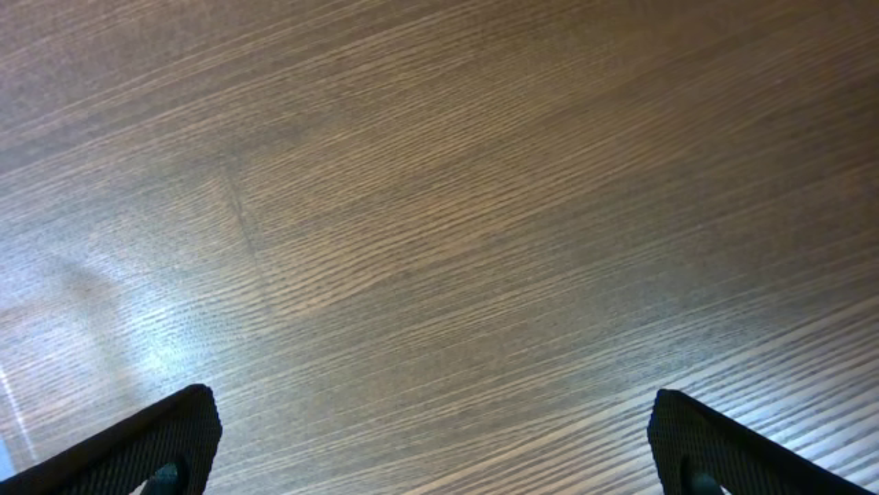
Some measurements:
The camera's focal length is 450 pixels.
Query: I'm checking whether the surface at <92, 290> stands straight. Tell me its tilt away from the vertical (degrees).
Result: 90
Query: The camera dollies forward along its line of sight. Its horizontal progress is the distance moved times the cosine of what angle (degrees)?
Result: 88
